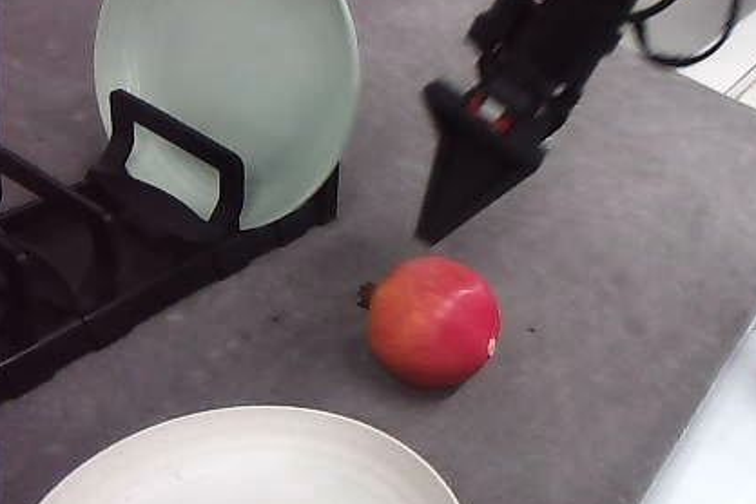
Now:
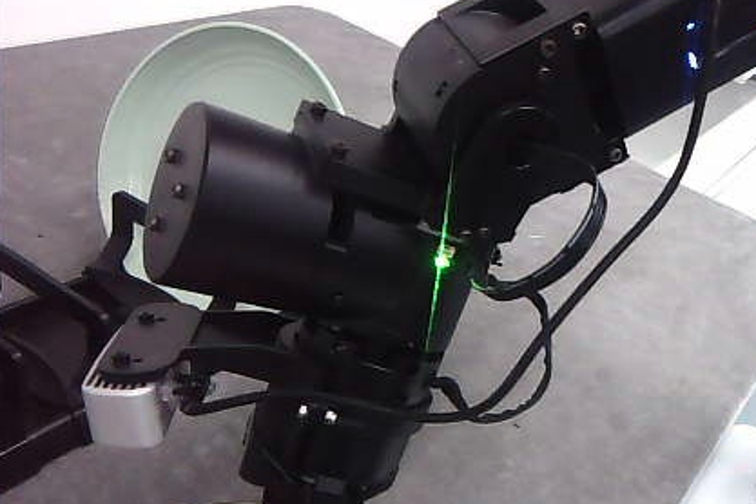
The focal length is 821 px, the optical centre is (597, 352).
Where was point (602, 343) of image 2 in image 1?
[618, 247]
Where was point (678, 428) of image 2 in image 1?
[697, 332]
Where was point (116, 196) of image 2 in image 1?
[114, 95]
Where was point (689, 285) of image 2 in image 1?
[708, 187]
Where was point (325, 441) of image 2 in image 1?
moved
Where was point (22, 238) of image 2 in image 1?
[22, 142]
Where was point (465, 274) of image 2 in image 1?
moved
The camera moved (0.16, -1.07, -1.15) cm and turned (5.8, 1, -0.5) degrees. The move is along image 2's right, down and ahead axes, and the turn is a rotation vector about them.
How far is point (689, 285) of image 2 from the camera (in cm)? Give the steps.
In image 1: (708, 187)
Lens distortion: small
Corrected for the turn = (708, 187) rotated by (-5.8, -1, 0.5) degrees = (693, 273)
Shift in y = 273 - 285 = -12 px
Pixels from centre = 273 - 352 = -79 px
Depth = (focal length × move down - pixels from centre × move ahead) / shift = (821 × (-1.07) - (-79) × (-1.15)) / (-12) = (-878.47 - 90.85) / (-12) = -969.32 / (-12) = 80.8 cm
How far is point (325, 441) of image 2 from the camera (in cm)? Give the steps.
In image 1: it moved, so can't triangulate
Estimated depth ≈ 30.9 cm
